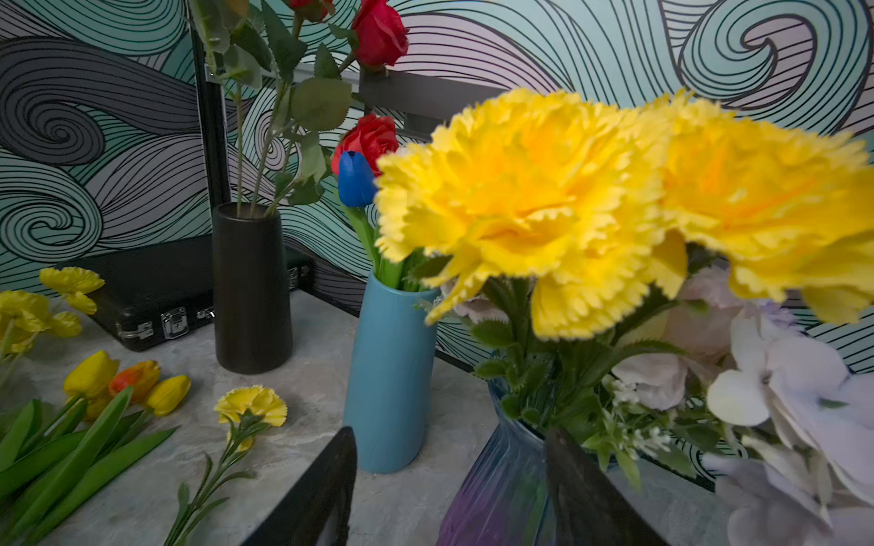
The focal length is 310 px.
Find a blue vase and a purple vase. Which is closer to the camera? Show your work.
Blue vase: pixel (393, 351), depth ≈ 29.9 cm
Purple vase: pixel (499, 513), depth ≈ 21.8 cm
Compare the depths: 21.8 < 29.9
Closer to the camera: purple vase
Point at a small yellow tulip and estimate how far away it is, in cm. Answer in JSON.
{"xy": [165, 396], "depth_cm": 35.3}
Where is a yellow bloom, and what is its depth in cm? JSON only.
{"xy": [256, 399], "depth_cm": 34.8}
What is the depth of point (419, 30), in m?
0.458
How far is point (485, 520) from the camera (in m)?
0.228
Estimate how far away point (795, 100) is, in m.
0.322
